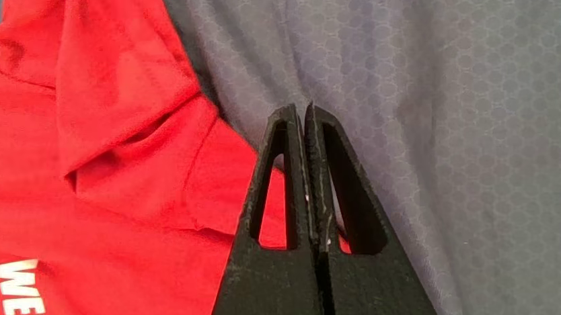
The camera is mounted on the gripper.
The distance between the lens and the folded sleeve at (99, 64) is 19.9 centimetres.
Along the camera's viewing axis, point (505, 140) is 19.8 centimetres out.
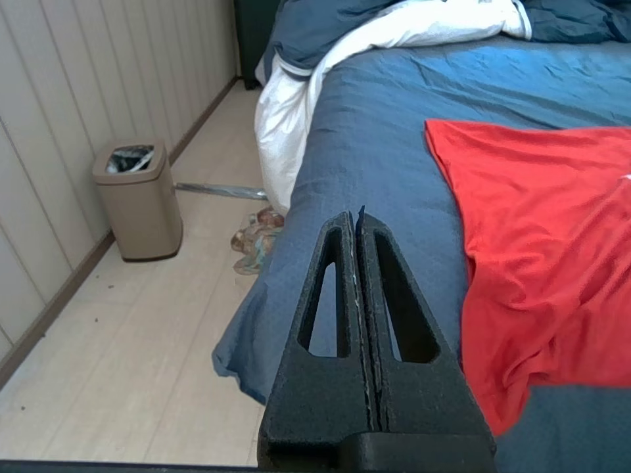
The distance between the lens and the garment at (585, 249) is 40.2 centimetres.
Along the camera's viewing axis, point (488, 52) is 91.1 centimetres out.
